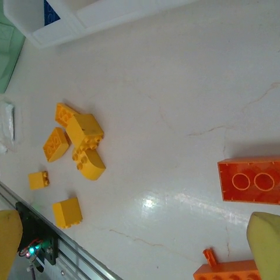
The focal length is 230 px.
Input: Find the depth of the orange-red rectangular brick at (258, 181). I need it in millimetres. No need to be exact.
Output: 165
Input: Sideways move to line up with the orange-red rectangular brick at (258, 181), please. I need it in millimetres. No need to be exact.
Output: 90 right
